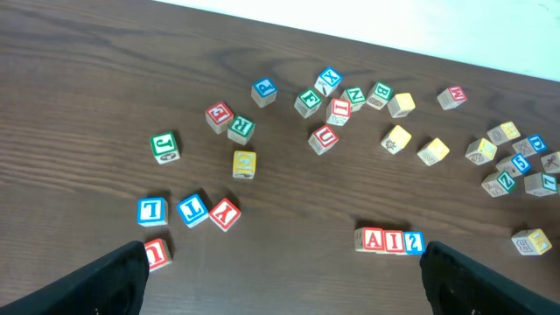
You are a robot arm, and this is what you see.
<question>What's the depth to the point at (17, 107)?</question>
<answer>About 15.5 inches</answer>
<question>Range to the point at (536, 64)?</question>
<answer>About 22.6 inches</answer>
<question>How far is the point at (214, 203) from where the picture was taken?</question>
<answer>About 15.5 inches</answer>
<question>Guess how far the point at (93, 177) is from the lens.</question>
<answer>About 14.9 inches</answer>
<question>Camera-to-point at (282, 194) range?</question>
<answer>About 16.4 inches</answer>
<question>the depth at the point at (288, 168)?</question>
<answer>About 17.0 inches</answer>
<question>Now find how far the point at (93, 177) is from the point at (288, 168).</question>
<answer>About 10.6 inches</answer>
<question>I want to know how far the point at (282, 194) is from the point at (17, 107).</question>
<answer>About 15.4 inches</answer>
